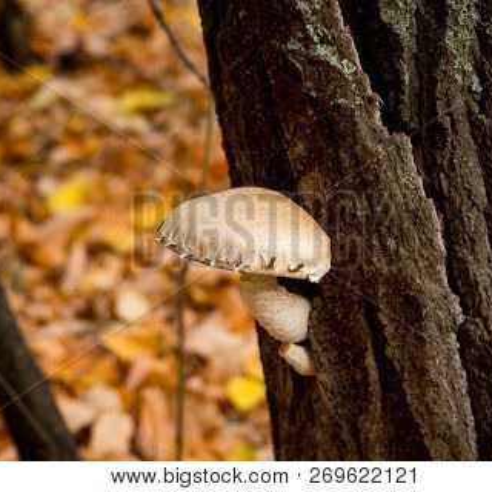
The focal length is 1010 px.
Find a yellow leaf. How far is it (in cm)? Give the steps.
Location: (146, 100)
Edges: (120, 102), (176, 97)
Span in pixels = sqrt((176 - 120)**2 + (102 - 97)**2) = 56 px
True span ~ 8.2 cm
Depth = focal length * true span / span in pixels = 1010 * 8.2 / 56 = 147.9 cm
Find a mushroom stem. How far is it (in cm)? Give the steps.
Location: (275, 308)
Edges: (242, 274), (306, 337)
Span in pixels = sqrt((306 - 242)**2 + (337 - 274)**2) = 90 px
True span ~ 5.1 cm
Depth = focal length * true span / span in pixels = 1010 * 5.1 / 90 = 57.2 cm
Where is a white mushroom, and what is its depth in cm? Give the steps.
Location: (257, 254)
Edges: (203, 197), (312, 372)
Span in pixels = sqrt((312 - 203)**2 + (372 - 197)**2) = 206 px
True span ~ 11.0 cm
Depth = focal length * true span / span in pixels = 1010 * 11.0 / 206 = 53.9 cm
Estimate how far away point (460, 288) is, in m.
0.552
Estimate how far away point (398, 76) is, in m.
0.527
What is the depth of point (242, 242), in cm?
53.4
